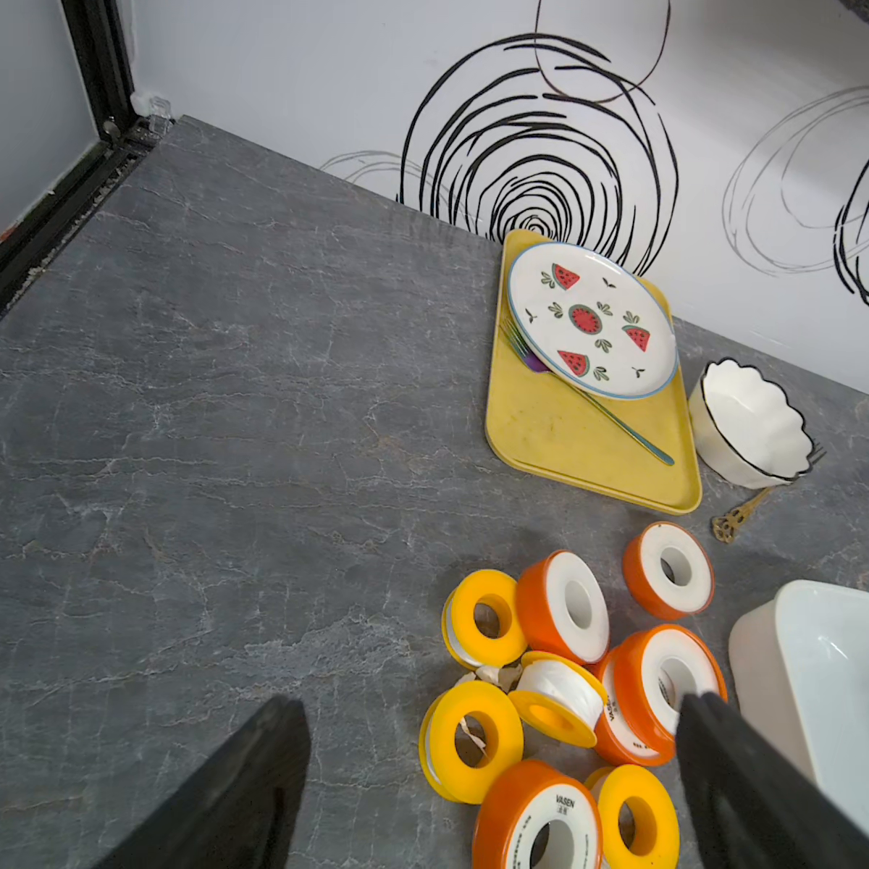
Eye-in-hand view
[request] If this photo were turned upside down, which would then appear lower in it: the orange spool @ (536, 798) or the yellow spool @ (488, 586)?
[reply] the yellow spool
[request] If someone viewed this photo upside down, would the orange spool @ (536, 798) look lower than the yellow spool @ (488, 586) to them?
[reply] no
